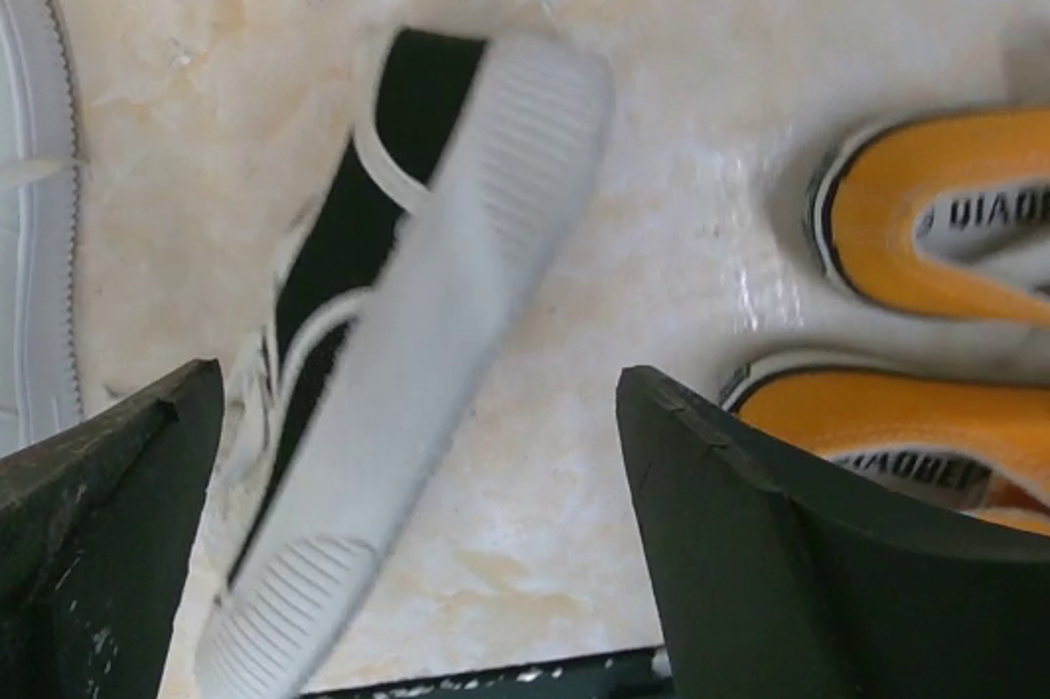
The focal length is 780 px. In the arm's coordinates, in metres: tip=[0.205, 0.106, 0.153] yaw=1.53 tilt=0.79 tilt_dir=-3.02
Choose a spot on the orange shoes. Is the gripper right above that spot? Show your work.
Orange shoes: at (946, 222)
Going straight down, the gripper lands at: (462, 330)
Offset right in the image: about 0.148 m
Offset up in the image: about 0.031 m
Image right, in the arm's axes = (cos(yaw), sin(yaw)) = (cos(1.53), sin(1.53)) = (0.041, 0.999)
Image up, in the arm's axes = (-sin(yaw), cos(yaw)) = (-0.999, 0.041)
Move = offset right * image right + offset up * image up = 0.148 * (0.041, 0.999) + 0.031 * (-0.999, 0.041) = (-0.025, 0.149) m
Target = tip + move = (0.205, 0.106) + (-0.025, 0.149) = (0.180, 0.255) m
Length of the move = sqrt((-0.025)^2 + 0.149^2) = 0.151 m
Lined up (within 0.02 m)? 0.151 >= 0.02, so no
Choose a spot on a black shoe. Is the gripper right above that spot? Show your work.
Black shoe: at (403, 370)
Going straight down, the gripper lands at: (462, 330)
Offset right in the image: about -0.015 m
Offset up in the image: about -0.011 m
Image right, in the arm's axes = (cos(yaw), sin(yaw)) = (cos(1.53), sin(1.53)) = (0.041, 0.999)
Image up, in the arm's axes = (-sin(yaw), cos(yaw)) = (-0.999, 0.041)
Move = offset right * image right + offset up * image up = -0.015 * (0.041, 0.999) + (-0.011) * (-0.999, 0.041) = (0.010, -0.015) m
Target = tip + move = (0.205, 0.106) + (0.010, -0.015) = (0.215, 0.091) m
Length of the move = sqrt(0.010^2 + (-0.015)^2) = 0.018 m
Lined up (within 0.02 m)? 0.018 < 0.02, so yes
